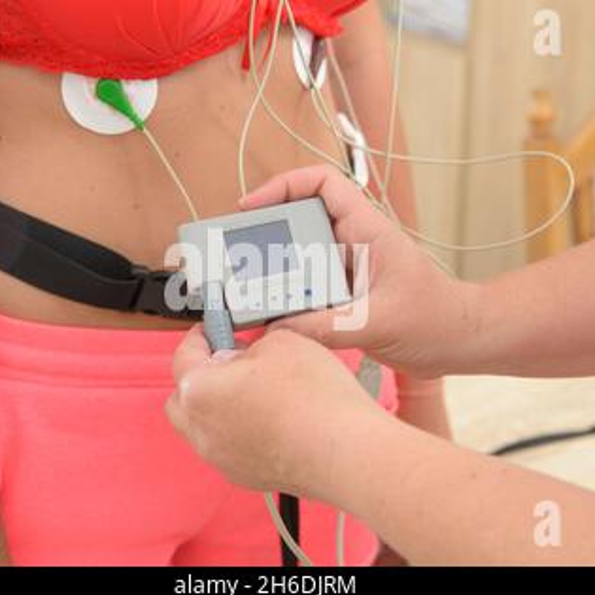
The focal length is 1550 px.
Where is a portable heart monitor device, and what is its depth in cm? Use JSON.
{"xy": [265, 263], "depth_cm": 102.6}
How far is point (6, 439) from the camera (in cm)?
113.8
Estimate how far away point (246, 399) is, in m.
0.966
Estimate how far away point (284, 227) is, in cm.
103.6
